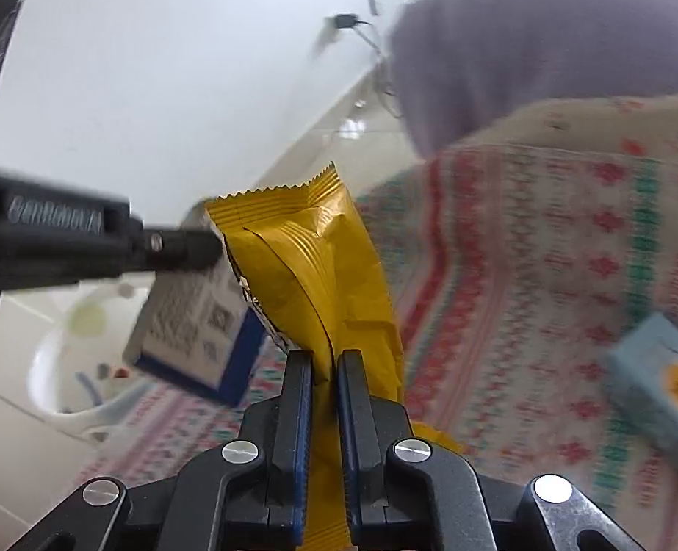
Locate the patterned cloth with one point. (x=578, y=247)
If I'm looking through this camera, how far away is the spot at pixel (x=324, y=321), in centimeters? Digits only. 12.1
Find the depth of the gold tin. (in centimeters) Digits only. no gold tin in view
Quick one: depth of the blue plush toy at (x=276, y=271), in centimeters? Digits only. not visible
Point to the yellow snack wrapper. (x=315, y=269)
